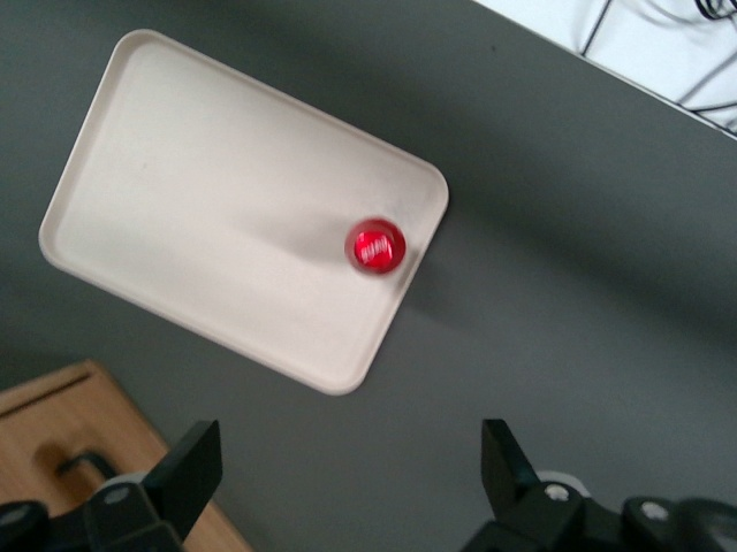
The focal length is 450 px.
Input: Quick one: depth of point (495, 303)? Use millimeters.
Output: 485 mm
Input: What is the direct line distance between point (503, 260) and the tray located at (196, 196)? Use millimeters.
Output: 337 mm
Input: Can you measure point (271, 360) to point (495, 303)? Use millimeters.
Output: 254 mm
Input: Distance of point (177, 124) relative to point (323, 102)? Use millimeters.
Output: 155 mm
Input: From where this photo was taken, how far away is the tray located at (196, 196)? Use millimeters.
Output: 472 mm
